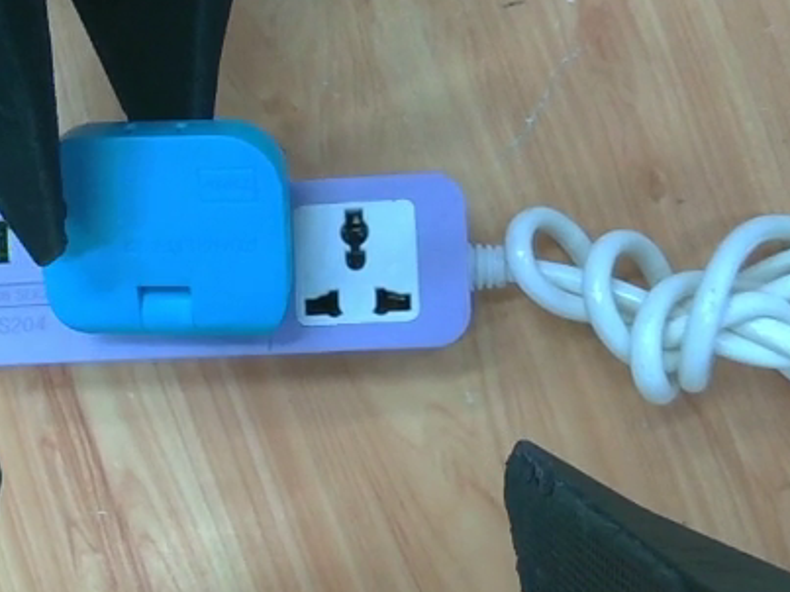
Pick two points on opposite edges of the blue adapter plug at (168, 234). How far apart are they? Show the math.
Physical size ≈ 5.3 cm
Edge pixels: (168, 122), (168, 334)
Apparent size = 334 - 122 = 212 px
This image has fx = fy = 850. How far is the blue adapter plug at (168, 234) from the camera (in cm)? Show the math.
Distance = focal length × physical size / apparent size = 850 × 5.3 / 212 = 21.2 cm
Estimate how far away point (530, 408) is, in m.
0.258
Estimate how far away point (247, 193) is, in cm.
21.0
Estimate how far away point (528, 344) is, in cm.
25.8
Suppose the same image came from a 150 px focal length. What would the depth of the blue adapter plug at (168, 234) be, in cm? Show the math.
Distance = focal length × physical size / apparent size = 150 × 5.3 / 212 = 3.8 cm
